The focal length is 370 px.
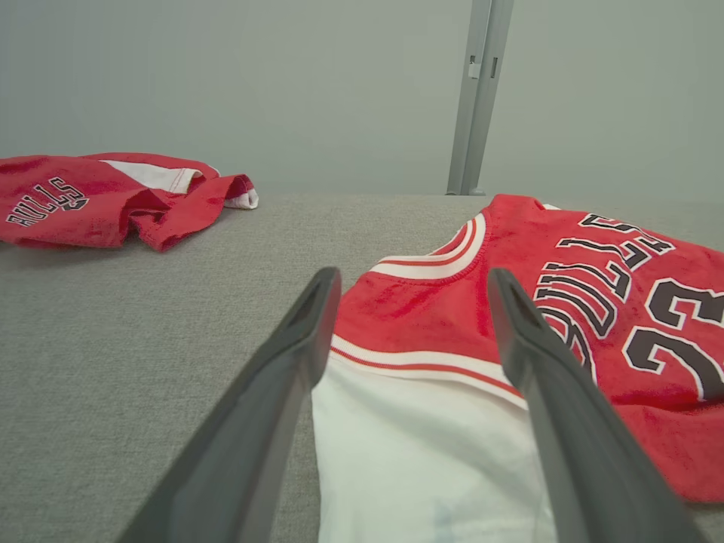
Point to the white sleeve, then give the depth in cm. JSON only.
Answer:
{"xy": [411, 453], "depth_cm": 17.1}

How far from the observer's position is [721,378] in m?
0.179

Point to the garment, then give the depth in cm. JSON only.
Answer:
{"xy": [674, 325], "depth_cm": 21.6}

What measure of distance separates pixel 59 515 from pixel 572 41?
79.5 centimetres

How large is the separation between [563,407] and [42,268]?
0.373 meters

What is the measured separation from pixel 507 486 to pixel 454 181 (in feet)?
2.117

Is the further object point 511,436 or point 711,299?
point 711,299

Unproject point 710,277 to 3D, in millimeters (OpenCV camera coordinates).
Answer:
(238, 4, 225)

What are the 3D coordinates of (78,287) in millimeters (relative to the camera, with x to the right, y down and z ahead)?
(-204, 12, 285)

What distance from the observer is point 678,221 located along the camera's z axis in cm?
41.2

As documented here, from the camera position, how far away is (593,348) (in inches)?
8.35

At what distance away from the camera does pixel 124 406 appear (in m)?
0.207

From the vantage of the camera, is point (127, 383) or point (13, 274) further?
point (13, 274)

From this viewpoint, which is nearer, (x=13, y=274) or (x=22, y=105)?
(x=13, y=274)

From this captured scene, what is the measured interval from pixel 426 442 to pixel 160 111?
0.648 meters

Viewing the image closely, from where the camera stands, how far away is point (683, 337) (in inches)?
8.17

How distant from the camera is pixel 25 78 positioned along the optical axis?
562mm

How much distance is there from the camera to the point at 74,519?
0.546ft

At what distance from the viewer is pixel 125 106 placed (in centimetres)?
59.7
